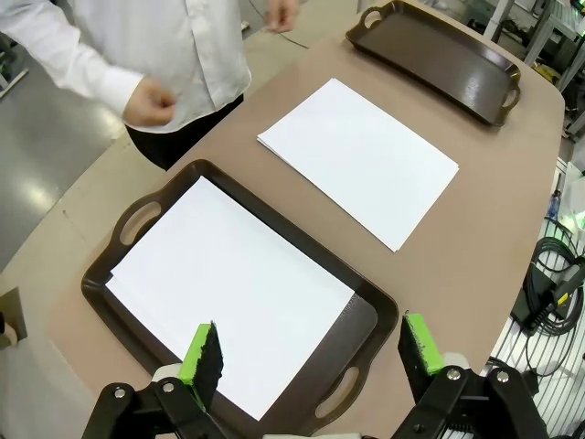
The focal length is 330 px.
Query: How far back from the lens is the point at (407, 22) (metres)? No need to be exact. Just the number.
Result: 0.69
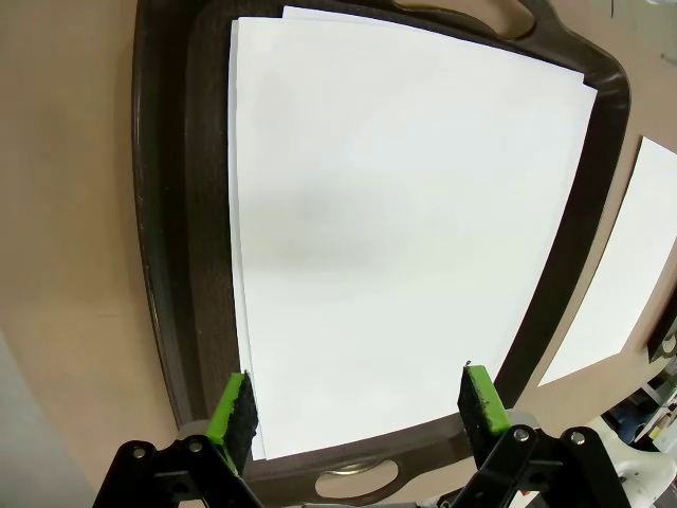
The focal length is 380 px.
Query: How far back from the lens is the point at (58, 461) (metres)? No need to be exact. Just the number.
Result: 0.21
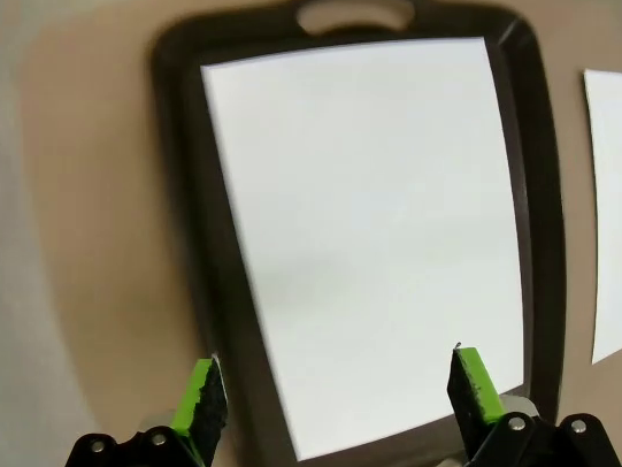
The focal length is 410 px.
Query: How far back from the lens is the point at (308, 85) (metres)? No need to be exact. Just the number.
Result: 0.27
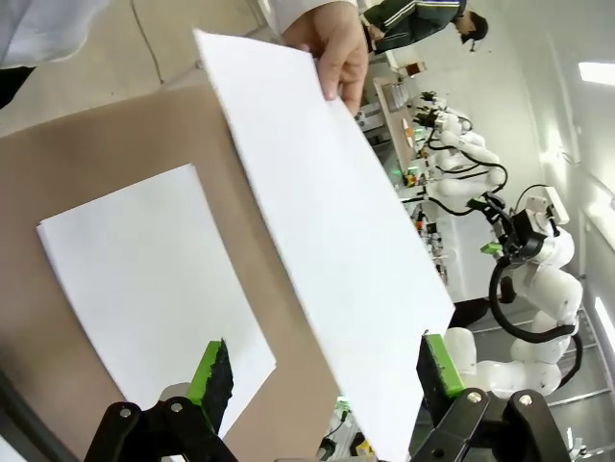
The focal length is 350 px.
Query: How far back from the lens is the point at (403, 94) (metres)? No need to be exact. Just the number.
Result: 2.35
